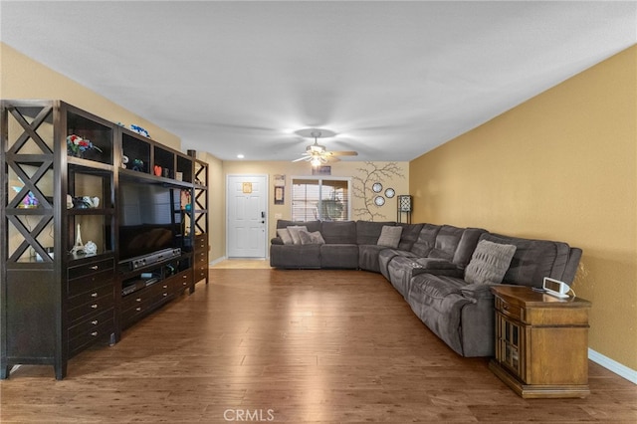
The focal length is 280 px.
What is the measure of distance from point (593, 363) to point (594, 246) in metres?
0.97

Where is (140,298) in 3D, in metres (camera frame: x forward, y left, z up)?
(2.97, 1.91, -0.93)

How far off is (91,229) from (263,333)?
2072 millimetres

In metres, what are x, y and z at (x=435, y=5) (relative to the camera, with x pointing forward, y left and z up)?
(1.67, -0.71, 1.25)

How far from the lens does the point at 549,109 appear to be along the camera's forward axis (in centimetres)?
280

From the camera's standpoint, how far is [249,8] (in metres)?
1.71

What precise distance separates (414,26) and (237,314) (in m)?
3.29

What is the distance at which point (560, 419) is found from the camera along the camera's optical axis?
1.68 m

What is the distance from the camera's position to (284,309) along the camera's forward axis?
3.46m

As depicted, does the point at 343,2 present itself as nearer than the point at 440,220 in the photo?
Yes

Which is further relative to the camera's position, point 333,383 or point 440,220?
point 440,220

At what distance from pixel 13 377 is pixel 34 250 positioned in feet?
3.18

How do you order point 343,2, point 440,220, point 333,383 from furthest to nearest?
point 440,220
point 333,383
point 343,2

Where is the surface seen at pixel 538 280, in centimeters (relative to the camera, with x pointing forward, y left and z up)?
(237, -189, -59)

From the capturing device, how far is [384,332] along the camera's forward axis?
9.21 ft

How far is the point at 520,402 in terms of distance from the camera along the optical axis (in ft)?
5.95

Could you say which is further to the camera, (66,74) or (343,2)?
(66,74)

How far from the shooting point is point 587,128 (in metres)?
2.41

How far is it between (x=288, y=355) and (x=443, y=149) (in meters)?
4.62

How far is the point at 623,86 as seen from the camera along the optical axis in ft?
7.02

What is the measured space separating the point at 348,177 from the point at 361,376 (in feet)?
18.3

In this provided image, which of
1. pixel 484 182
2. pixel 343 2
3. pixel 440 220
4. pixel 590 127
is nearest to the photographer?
pixel 343 2

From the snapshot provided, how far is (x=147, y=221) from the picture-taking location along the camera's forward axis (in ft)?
11.1
